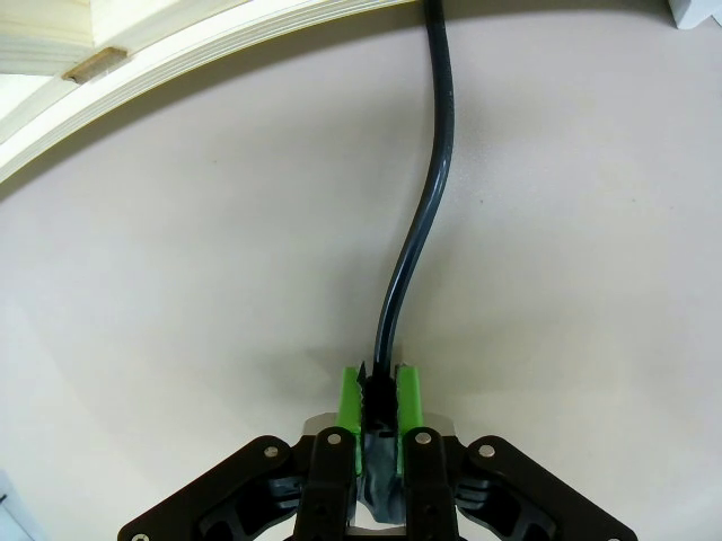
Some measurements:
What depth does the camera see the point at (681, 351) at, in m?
0.143 m
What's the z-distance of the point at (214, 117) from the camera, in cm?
14.7 cm
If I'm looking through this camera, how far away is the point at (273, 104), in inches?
5.6 in
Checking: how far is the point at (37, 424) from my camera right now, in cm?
23.0 cm
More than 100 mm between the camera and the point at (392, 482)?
yes
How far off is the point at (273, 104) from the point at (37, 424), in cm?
29.4 cm
